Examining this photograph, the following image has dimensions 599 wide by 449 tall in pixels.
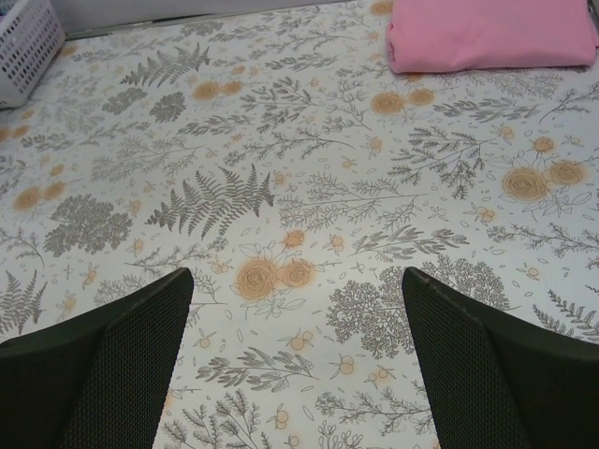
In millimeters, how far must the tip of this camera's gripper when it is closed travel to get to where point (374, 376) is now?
193

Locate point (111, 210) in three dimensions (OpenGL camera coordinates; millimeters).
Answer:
(-233, 23, -454)

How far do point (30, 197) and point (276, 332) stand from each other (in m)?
0.406

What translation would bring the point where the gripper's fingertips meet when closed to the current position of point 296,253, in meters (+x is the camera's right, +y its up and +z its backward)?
(-0.002, -0.005, -0.222)

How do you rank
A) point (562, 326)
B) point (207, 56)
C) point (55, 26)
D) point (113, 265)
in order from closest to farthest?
point (562, 326)
point (113, 265)
point (207, 56)
point (55, 26)

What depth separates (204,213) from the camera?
0.421 meters

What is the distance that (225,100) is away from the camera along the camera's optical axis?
51.2 cm

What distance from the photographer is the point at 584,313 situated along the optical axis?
29.1 cm

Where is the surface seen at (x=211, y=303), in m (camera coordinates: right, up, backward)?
(-0.087, -0.074, -0.363)

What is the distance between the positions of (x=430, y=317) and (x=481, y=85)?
408 mm

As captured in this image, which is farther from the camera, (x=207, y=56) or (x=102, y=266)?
(x=207, y=56)

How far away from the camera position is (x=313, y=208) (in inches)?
15.50

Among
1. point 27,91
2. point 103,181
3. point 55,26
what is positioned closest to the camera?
point 103,181

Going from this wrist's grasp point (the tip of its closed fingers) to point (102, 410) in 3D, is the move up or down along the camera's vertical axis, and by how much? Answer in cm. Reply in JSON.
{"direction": "down", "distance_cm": 2.2}

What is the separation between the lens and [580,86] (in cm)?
40.0

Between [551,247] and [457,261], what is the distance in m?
0.081

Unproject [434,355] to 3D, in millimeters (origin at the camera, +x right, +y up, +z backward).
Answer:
(42, -40, -114)

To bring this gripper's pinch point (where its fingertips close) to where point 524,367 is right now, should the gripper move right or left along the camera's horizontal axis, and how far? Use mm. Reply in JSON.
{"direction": "right", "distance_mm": 43}

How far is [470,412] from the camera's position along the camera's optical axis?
0.295 ft

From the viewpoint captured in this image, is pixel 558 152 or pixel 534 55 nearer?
pixel 558 152

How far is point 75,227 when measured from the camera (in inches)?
17.78

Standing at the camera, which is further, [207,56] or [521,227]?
[207,56]

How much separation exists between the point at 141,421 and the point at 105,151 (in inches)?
19.59

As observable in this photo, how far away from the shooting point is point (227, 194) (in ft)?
1.403

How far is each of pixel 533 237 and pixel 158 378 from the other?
336mm

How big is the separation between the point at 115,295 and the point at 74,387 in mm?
356

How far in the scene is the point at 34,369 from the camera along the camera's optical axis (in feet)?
0.202
